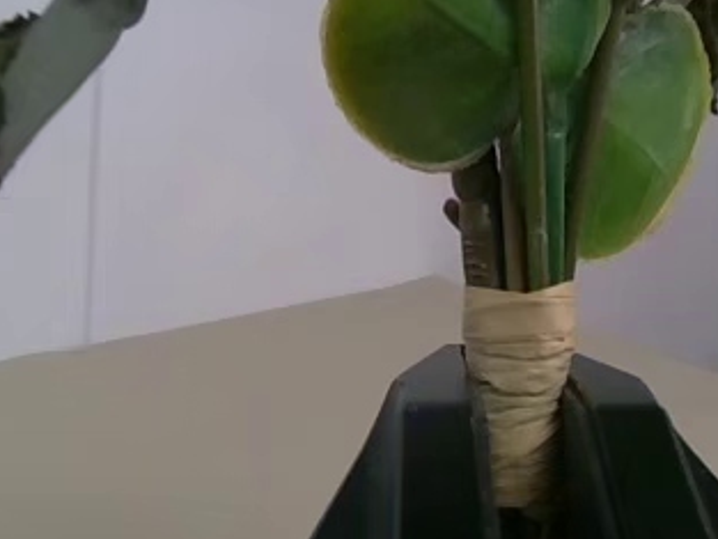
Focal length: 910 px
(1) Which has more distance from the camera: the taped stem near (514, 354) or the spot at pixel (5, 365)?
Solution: The spot at pixel (5, 365).
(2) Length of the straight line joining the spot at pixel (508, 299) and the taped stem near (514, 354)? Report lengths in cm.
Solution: Approx. 0.5 cm.
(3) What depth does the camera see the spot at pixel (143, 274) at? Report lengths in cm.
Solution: Approx. 65.7 cm.
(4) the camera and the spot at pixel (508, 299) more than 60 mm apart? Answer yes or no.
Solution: Yes.
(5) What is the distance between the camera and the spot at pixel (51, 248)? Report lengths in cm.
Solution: Approx. 59.8 cm.
